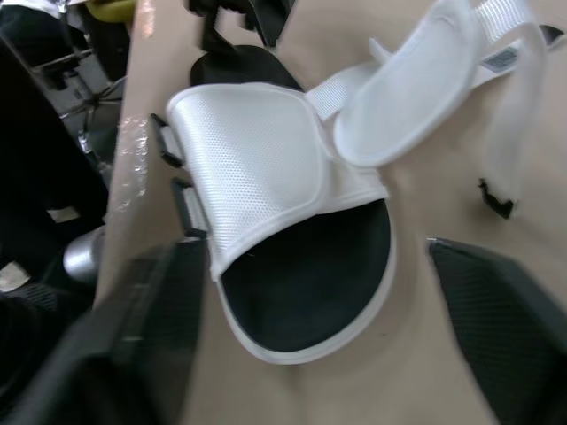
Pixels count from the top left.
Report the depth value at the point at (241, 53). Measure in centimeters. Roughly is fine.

25 centimeters.

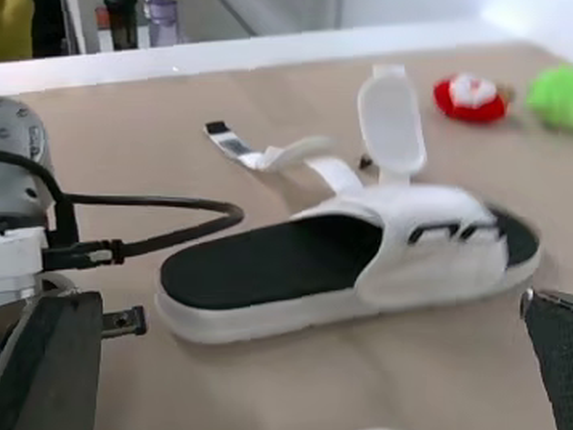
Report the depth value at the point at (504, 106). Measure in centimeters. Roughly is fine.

62 centimeters.

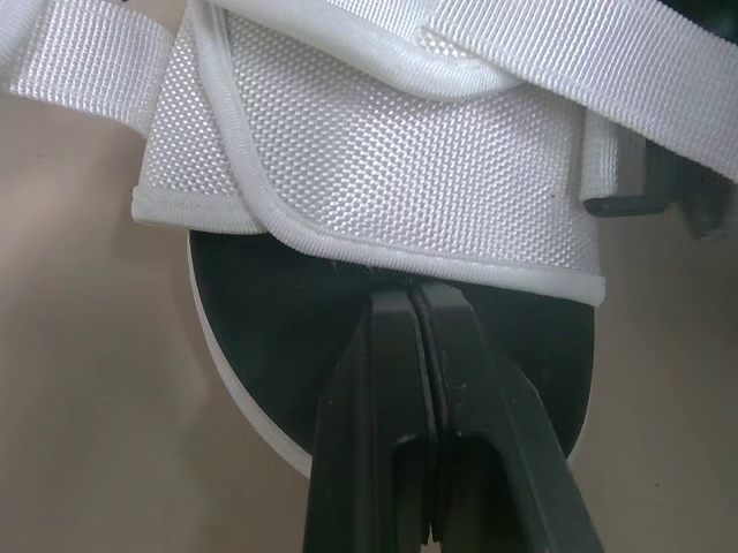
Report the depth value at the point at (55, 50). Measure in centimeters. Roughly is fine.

9 centimeters.

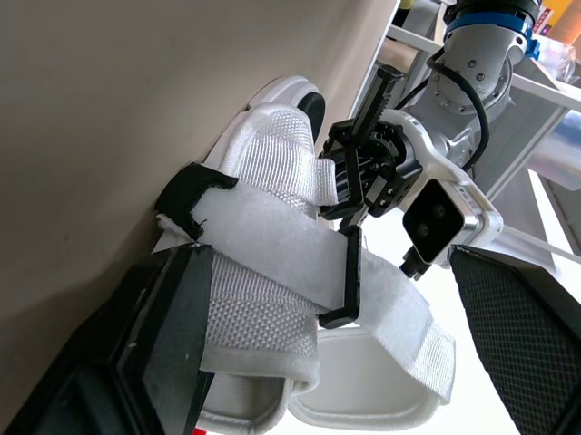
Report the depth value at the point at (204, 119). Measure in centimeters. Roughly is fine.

11 centimeters.

